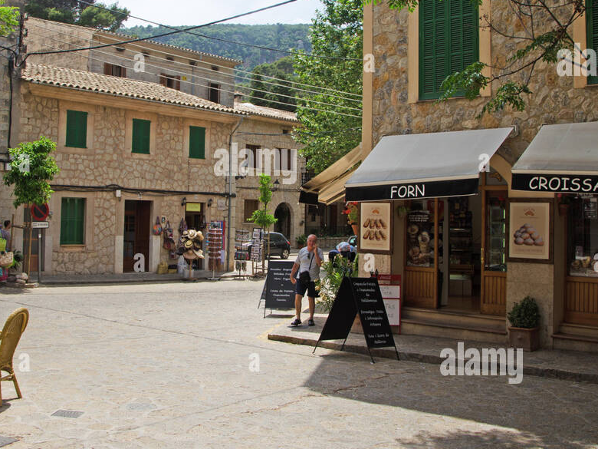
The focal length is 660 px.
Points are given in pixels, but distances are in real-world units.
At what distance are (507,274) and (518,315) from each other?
0.72 meters

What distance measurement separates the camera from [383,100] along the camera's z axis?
12092mm

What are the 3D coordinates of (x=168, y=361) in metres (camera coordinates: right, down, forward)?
(-1.78, 1.87, 9.02)

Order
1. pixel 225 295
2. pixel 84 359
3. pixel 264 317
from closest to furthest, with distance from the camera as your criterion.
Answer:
pixel 84 359 < pixel 264 317 < pixel 225 295

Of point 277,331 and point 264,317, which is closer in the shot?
point 277,331

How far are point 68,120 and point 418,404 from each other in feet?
59.9

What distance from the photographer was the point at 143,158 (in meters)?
24.3

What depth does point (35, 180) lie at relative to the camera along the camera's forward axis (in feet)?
61.7

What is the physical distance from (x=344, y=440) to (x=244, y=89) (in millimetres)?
54409

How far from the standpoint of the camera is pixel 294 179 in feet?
126

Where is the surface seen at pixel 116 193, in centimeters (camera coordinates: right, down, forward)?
(-650, -109, 2330)

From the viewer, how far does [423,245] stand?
1218 centimetres

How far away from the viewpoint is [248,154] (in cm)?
3491

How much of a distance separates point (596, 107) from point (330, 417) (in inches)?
251

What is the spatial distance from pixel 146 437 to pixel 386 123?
791 centimetres

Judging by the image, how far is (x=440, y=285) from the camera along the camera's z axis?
1213cm

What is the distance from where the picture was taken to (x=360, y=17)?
27.6 m

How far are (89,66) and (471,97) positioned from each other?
80.9ft

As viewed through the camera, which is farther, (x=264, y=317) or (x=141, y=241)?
(x=141, y=241)

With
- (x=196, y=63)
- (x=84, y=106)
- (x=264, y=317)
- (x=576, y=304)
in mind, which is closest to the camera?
(x=576, y=304)

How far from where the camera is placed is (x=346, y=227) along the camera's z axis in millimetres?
43367

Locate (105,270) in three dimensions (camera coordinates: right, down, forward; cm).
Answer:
(-689, 163, 2330)
